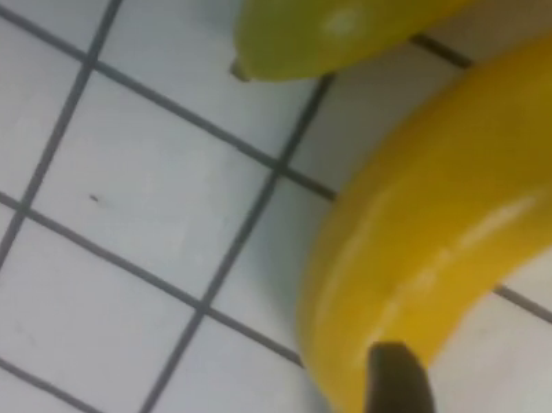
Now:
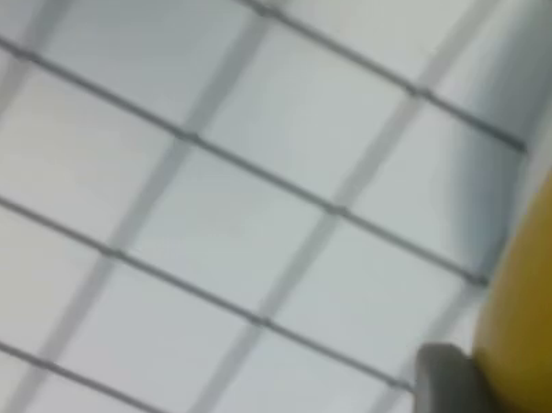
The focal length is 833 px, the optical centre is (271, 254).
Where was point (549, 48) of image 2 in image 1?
out of view
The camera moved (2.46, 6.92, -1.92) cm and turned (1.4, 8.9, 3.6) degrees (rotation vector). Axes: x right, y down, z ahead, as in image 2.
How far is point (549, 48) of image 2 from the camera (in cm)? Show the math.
In image 1: out of view, so can't triangulate
Depth by eye ≈ 23.0 cm
